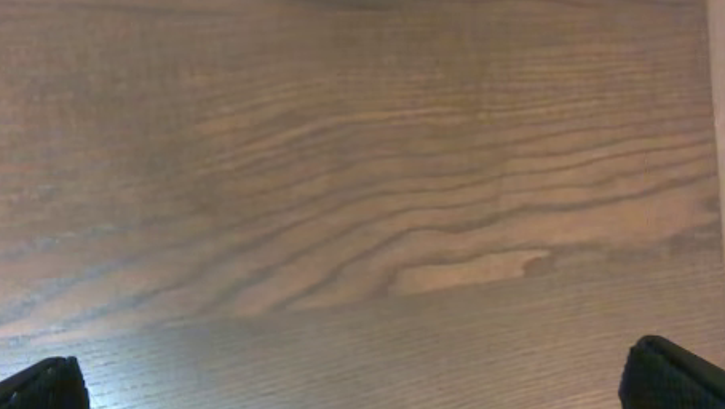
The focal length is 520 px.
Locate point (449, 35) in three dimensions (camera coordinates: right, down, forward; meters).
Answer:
(0.060, -0.117, 0.364)

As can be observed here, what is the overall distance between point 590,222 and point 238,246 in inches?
10.16

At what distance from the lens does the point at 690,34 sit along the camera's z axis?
42.0 centimetres

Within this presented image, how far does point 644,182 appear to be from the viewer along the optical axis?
40.9cm

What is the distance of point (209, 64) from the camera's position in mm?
321

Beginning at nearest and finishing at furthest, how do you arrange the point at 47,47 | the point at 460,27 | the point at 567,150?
the point at 47,47
the point at 460,27
the point at 567,150

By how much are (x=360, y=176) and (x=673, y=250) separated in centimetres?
26.0

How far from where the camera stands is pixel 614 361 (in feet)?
1.32

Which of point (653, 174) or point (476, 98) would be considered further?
point (653, 174)

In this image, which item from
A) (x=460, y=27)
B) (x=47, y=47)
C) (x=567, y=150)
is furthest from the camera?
(x=567, y=150)

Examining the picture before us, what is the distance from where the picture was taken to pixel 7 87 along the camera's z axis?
290 millimetres

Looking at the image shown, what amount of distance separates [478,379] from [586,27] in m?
0.27

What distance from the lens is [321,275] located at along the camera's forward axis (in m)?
0.34

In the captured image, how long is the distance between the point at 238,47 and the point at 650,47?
0.31 metres

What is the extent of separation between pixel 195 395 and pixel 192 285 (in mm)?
70

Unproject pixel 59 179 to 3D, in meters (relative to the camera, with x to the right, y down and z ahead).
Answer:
(-0.181, -0.015, 0.298)

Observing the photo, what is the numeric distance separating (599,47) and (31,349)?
0.44 meters

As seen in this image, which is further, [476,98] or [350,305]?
[476,98]

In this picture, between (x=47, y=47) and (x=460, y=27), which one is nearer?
(x=47, y=47)

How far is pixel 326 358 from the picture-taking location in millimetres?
342

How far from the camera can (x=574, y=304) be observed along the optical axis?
39.3 centimetres

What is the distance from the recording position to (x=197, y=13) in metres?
0.32

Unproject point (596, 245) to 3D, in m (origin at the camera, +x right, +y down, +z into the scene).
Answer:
(0.174, 0.031, 0.398)
